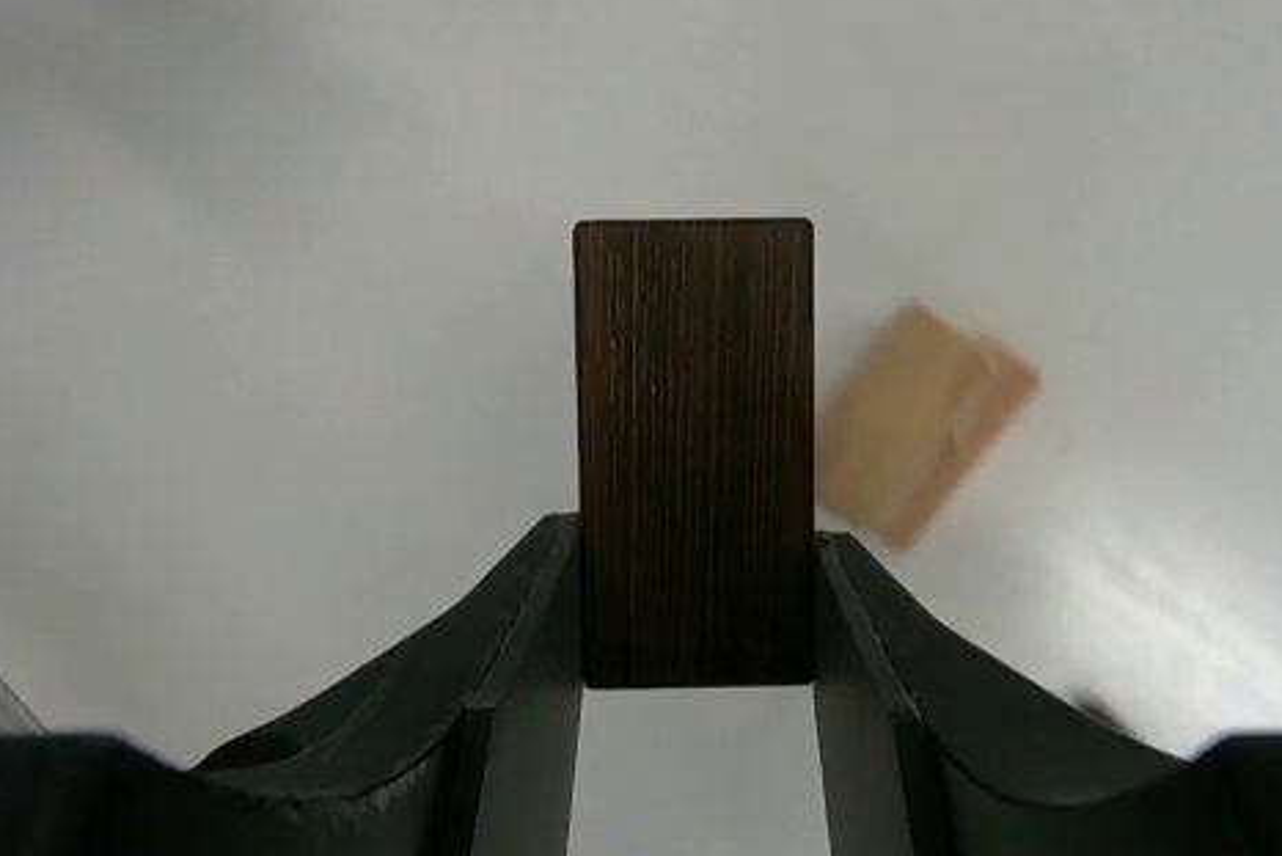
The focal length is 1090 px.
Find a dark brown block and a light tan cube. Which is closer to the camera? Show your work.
Dark brown block: pixel (697, 312), depth ~ 13.3 cm
Light tan cube: pixel (928, 400), depth ~ 33.6 cm
Compare the depths: 13.3 < 33.6
Closer: dark brown block
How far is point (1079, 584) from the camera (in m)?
0.357
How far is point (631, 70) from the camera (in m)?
0.432
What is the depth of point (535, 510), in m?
0.408
